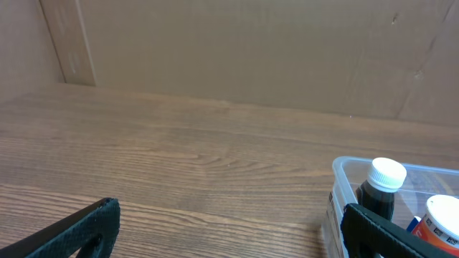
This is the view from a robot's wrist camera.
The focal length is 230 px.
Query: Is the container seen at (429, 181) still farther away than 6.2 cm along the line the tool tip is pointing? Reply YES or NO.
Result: YES
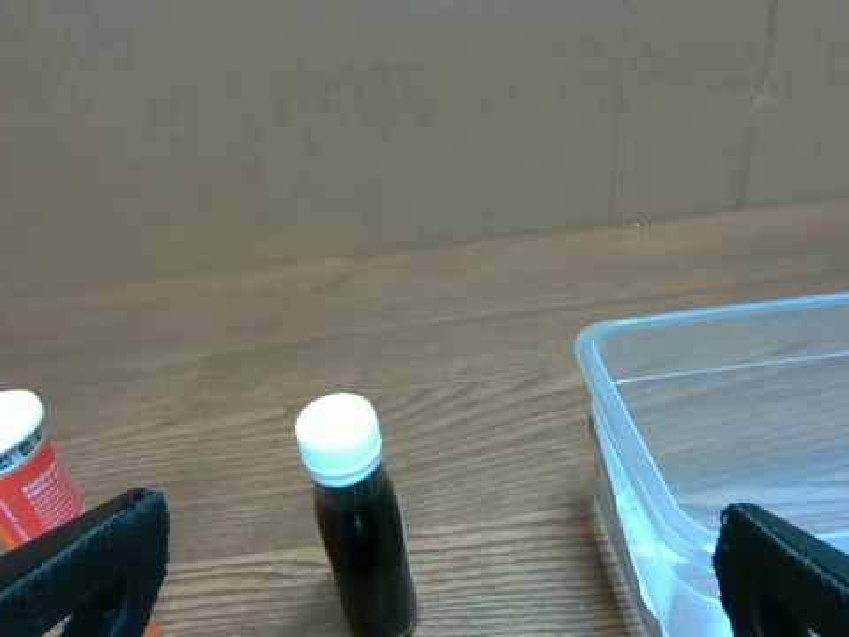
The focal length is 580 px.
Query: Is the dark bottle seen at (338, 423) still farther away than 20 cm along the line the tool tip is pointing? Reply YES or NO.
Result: NO
